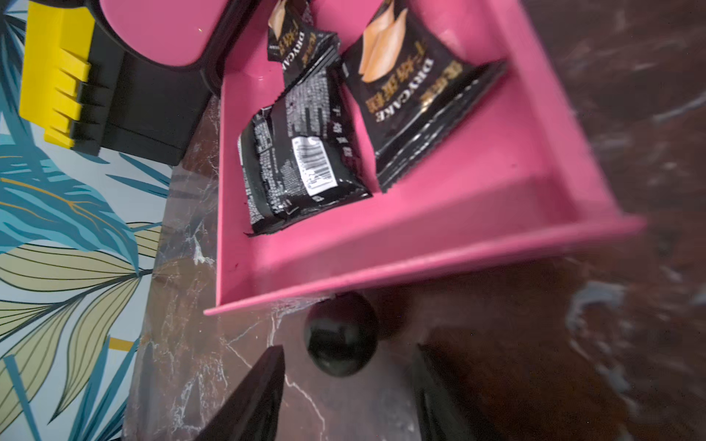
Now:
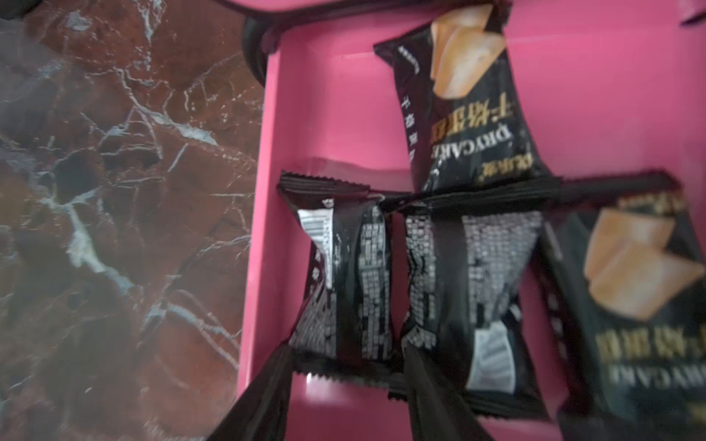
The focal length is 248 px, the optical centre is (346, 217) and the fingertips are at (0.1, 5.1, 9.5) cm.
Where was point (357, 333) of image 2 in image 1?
[263, 189]
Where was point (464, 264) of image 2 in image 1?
[285, 109]
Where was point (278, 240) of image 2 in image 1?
[231, 178]
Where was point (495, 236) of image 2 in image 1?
[299, 87]
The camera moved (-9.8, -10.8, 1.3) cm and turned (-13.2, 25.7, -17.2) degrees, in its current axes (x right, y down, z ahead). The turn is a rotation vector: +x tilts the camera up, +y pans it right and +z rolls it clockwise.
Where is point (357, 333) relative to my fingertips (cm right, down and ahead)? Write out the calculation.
Match in image 1: (263, 189)
Lens distortion: small
With the camera's turn undone = (263, 189) rotated by (13.2, -25.7, 17.2) degrees = (122, 53)
Disparity in y = 53 - 333 = -280 px
Pixels from centre = 53 - 217 = -164 px
Depth = (focal length × move down - pixels from centre × move ahead) / disparity = (248 × (-10.8) - (-164) × 1.3) / (-280) = (-2678.4 - (-213.2)) / (-280) = -2465.2 / (-280) = 8.8 cm
Right of the camera ≈ 0.4 cm
Down from the camera ≈ 3.9 cm
From the fingertips = (right, down, depth) - fingertips = (0.4, 3.9, 8.8) - (0.1, 5.1, 9.5) = (0.3, -1.2, -0.7) cm
If I closed now, would that point be between the fingertips? maybe
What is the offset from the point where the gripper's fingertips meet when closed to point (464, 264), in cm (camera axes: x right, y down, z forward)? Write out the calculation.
Match in image 1: (285, 109)
Lens distortion: small
With the camera's turn undone = (285, 109) rotated by (13.2, -25.7, 17.2) degrees = (184, -48)
Disparity in y = -48 - 264 = -312 px
Pixels from centre = -48 - 217 = -265 px
Depth = (focal length × move down - pixels from centre × move ahead) / disparity = (248 × (-10.8) - (-265) × 1.3) / (-312) = (-2678.4 - (-344.5)) / (-312) = -2333.9 / (-312) = 7.5 cm
Right of the camera = (x - centre x) × depth / focal length = (464 - 346) × 7.5 / 248 = 3.6 cm
Down from the camera = (y - centre y) × depth / focal length = (264 - 217) × 7.5 / 248 = 1.4 cm
From the fingertips = (right, down, depth) - fingertips = (3.6, 1.4, 7.5) - (0.1, 5.1, 9.5) = (3.5, -3.7, -2.0) cm
If I closed now, would that point be between the fingertips? no
